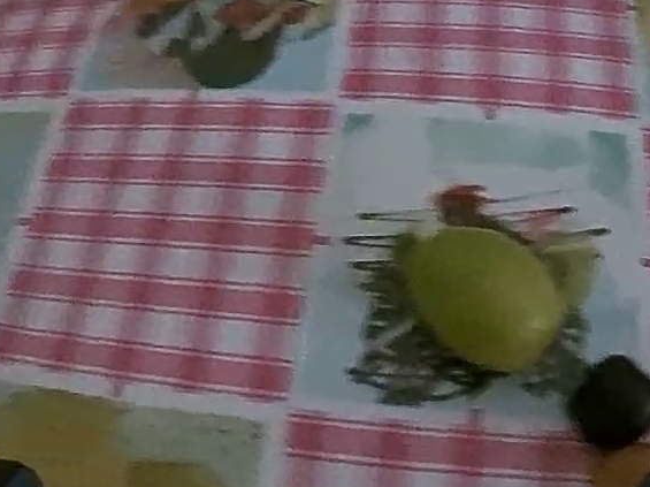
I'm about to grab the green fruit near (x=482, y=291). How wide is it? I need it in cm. Roughly 5.0 cm
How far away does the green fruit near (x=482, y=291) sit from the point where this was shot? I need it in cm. Roughly 20.3 cm
